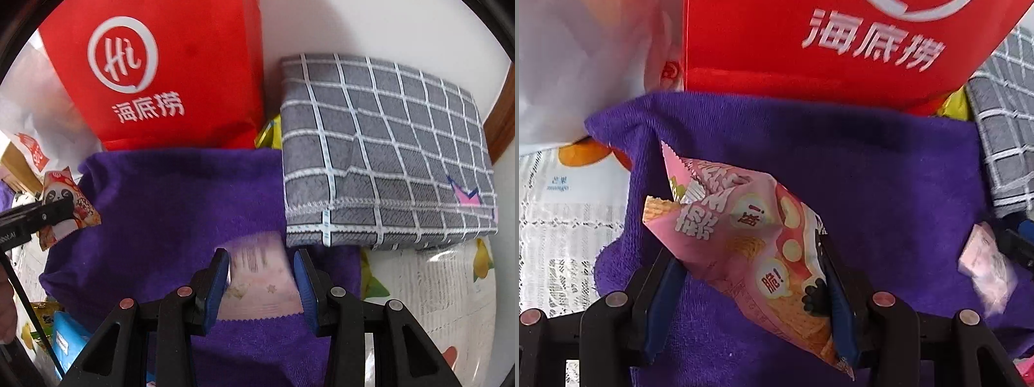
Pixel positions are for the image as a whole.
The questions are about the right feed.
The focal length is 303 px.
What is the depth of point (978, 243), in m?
0.193
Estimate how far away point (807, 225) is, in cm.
9.7
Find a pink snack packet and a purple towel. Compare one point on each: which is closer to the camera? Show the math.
Pink snack packet: pixel (749, 241), depth ≈ 9.1 cm
Purple towel: pixel (877, 176), depth ≈ 21.2 cm
Compare the depths: 9.1 < 21.2
Closer to the camera: pink snack packet
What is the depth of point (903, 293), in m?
0.175
